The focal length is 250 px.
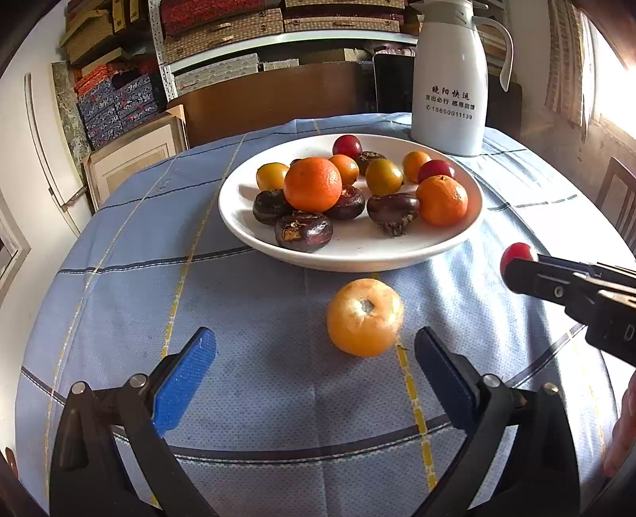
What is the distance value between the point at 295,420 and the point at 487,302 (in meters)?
0.151

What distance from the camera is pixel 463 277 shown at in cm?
16.3

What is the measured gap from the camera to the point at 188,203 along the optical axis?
289 millimetres

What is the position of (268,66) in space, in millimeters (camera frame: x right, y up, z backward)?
(-206, 880, -831)

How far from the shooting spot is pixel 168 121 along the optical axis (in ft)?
2.649

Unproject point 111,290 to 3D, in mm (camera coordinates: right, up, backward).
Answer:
(-214, -30, -190)

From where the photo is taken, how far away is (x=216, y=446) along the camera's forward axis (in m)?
0.100

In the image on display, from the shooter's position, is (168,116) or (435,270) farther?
(168,116)

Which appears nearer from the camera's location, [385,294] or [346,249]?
[385,294]

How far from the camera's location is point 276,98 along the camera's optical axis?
888 millimetres

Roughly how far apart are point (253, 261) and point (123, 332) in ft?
0.441

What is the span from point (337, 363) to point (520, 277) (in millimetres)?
117

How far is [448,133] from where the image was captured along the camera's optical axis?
0.313m

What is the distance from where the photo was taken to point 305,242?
6.44 inches

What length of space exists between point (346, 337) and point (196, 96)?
1.171m

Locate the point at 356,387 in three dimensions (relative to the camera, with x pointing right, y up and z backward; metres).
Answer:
(0.024, -0.070, -0.121)

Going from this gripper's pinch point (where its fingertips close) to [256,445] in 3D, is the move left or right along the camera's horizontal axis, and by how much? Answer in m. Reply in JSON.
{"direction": "left", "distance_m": 0.030}

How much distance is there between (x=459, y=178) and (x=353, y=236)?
0.465 feet

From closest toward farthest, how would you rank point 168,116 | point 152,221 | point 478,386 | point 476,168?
point 478,386
point 152,221
point 476,168
point 168,116

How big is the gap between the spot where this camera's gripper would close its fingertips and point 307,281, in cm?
5.1

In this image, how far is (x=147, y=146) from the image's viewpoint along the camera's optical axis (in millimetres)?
839

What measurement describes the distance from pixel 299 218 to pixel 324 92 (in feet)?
3.348

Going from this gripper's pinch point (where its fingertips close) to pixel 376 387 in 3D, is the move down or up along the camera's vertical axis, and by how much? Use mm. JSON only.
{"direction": "down", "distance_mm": 35}

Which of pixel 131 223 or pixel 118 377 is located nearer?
pixel 118 377

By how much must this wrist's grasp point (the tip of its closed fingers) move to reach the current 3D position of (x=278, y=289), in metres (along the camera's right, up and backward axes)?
(-0.026, 0.015, -0.045)

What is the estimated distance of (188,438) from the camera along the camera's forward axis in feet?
0.334

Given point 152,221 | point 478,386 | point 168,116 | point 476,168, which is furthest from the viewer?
point 168,116
